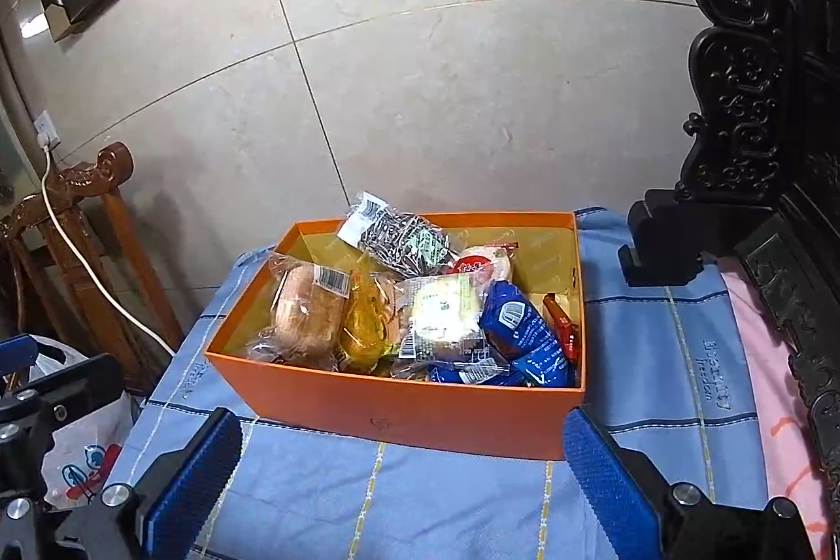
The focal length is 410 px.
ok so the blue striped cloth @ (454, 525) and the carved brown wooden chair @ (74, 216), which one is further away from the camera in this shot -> The carved brown wooden chair
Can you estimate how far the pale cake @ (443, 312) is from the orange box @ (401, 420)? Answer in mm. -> 97mm
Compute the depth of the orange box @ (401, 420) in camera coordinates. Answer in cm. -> 31.6cm
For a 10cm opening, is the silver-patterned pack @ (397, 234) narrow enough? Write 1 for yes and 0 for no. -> 1
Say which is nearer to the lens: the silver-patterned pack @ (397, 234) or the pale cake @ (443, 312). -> The pale cake
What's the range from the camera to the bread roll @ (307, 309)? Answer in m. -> 0.317m
